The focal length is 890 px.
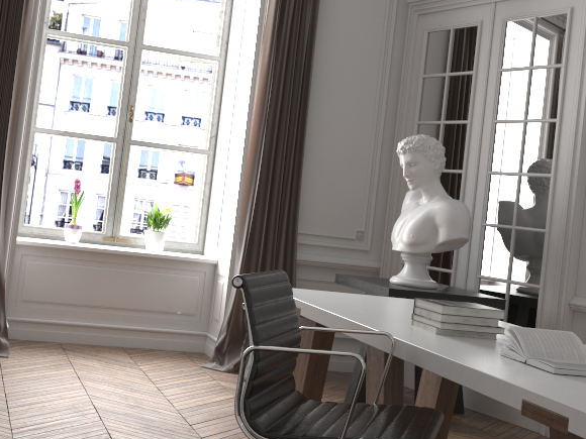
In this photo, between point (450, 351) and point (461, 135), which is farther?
point (461, 135)

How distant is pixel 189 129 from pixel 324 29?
3.51 m

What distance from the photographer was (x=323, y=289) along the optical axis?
653cm

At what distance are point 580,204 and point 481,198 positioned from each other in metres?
0.72

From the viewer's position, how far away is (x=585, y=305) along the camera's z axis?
5.26 meters

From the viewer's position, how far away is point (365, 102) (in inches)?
259

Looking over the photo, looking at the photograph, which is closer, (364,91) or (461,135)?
(461,135)

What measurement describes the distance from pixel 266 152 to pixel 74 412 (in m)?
2.45

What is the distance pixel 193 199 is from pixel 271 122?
3.66 m

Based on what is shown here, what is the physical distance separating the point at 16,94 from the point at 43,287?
1412mm

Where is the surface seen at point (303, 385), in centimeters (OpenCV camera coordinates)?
(4, 70, 388)

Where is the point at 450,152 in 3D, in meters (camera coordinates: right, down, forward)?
(1.06, -0.46, 6.17)

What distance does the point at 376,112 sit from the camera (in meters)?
6.61

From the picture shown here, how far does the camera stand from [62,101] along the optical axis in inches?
364

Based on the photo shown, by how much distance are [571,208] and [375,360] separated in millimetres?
1964

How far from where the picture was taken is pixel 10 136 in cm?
558

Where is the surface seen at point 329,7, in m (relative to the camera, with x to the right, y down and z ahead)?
(0.27, -1.54, 6.45)

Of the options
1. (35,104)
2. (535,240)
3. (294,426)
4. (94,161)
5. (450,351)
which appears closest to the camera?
(294,426)

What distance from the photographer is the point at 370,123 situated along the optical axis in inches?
260

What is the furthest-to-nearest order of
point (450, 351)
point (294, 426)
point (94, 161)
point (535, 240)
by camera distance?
1. point (94, 161)
2. point (535, 240)
3. point (450, 351)
4. point (294, 426)

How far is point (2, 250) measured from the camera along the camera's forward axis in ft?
18.4

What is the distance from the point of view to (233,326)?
6.17 meters

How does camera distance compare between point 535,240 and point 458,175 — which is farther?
point 458,175
